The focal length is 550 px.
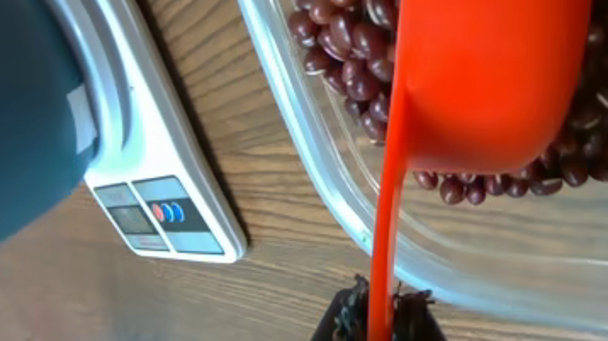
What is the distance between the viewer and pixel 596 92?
0.370ft

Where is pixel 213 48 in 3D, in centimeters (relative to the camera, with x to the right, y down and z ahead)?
(-4.4, -6.1, 28.1)

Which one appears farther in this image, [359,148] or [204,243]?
[204,243]

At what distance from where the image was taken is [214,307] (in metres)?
0.420

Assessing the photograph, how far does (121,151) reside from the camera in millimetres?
344

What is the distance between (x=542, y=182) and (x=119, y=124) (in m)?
0.252

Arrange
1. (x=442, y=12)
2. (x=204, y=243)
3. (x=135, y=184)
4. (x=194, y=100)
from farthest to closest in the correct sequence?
(x=135, y=184) > (x=204, y=243) > (x=194, y=100) > (x=442, y=12)

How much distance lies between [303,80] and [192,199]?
0.206 metres

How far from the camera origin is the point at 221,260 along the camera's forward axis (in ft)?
1.125

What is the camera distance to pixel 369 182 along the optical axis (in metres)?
0.133

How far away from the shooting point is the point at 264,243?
0.328 metres

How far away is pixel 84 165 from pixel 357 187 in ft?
0.766

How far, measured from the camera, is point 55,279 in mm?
749

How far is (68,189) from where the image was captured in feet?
1.080

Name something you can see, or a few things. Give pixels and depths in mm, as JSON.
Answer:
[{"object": "red scoop", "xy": [491, 17], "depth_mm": 83}]

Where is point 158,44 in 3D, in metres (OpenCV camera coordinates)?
(-0.080, -0.071, 0.318)

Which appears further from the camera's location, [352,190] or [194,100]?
[194,100]

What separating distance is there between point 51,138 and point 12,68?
38 millimetres
